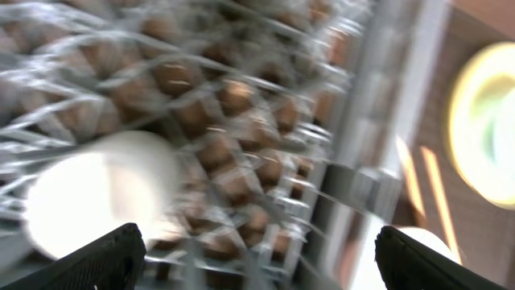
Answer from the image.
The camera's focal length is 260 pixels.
**Question:** Getting the yellow plate located at (485,84) to the dish rack located at (376,83) means moving it which way on screen, right or left?
**Answer:** Left.

**Question:** In the camera frame, which vertical direction should the end effector take to move away from the dish rack located at (376,83): up or down?
**Answer:** Down.

**Question:** Suppose the gripper extends 280 millimetres forward. Do the fingertips end up beyond the point level with the dish rack located at (376,83)?
**Answer:** Yes.

